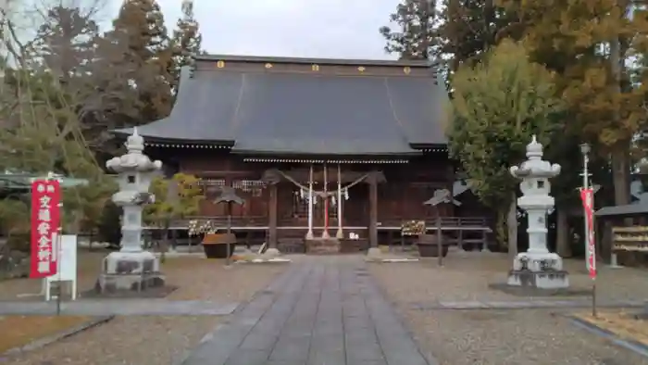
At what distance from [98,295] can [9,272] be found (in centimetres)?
508

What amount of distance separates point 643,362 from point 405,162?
17851 mm

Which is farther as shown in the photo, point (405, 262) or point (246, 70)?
point (246, 70)

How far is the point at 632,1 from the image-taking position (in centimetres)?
1662

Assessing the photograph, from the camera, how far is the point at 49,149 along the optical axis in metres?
12.4

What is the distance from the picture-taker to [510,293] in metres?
11.1

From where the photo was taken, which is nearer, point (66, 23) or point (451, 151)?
point (66, 23)

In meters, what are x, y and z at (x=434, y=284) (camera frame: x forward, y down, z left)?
(12.73, 2.18, -2.36)

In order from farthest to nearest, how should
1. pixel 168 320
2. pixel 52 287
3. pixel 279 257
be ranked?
pixel 279 257
pixel 52 287
pixel 168 320

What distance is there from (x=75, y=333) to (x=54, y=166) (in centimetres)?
778

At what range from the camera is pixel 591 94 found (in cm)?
1680

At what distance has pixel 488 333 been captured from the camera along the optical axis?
7.35m

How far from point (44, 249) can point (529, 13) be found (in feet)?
54.8

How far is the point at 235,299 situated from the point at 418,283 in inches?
172

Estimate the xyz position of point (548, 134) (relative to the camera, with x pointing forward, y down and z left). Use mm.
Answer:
(17656, -1413, -6651)

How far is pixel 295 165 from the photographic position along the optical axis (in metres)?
23.8

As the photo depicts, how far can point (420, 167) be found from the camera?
82.7 feet

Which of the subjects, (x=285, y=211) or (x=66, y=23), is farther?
(x=285, y=211)

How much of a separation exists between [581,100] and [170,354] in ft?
47.6

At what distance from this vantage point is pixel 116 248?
24703mm

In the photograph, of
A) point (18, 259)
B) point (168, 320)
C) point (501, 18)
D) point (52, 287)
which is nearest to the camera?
point (168, 320)

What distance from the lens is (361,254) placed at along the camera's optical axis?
22.6 metres

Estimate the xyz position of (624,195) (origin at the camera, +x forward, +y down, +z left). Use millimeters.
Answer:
(19078, 430, -9617)
